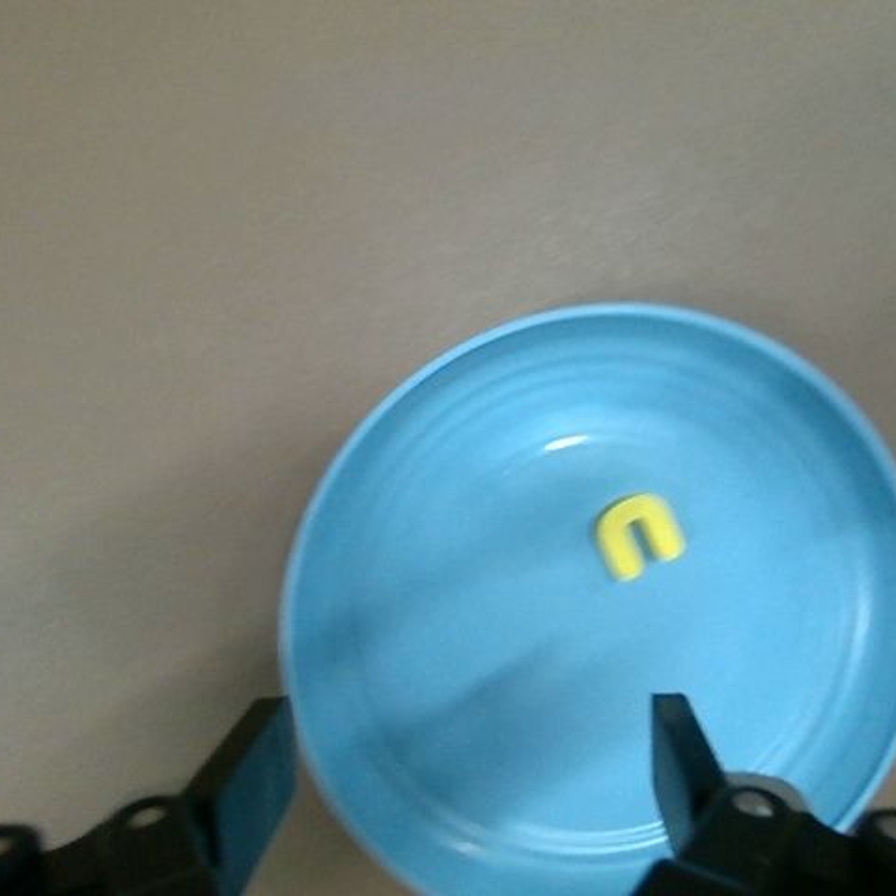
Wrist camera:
Question: My hand camera: how far up or down to the small yellow arch-shaped letter from my aim? (in millimeters) No need to be exact. Format: JSON Use signs: + is down.
Answer: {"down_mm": -33}

Question: Hey, is the blue plate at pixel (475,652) within 51 millimetres of your fingertips right now? Format: JSON
Answer: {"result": false}

Question: For the small yellow arch-shaped letter, what's the left/right correction for the gripper? (in millimeters) No need to be exact. Format: JSON Use signs: + is right.
Answer: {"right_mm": 51}

Question: How far from the camera would you say the small yellow arch-shaped letter is? (in millimeters) No need to be exact. Format: JSON
Answer: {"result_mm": 225}

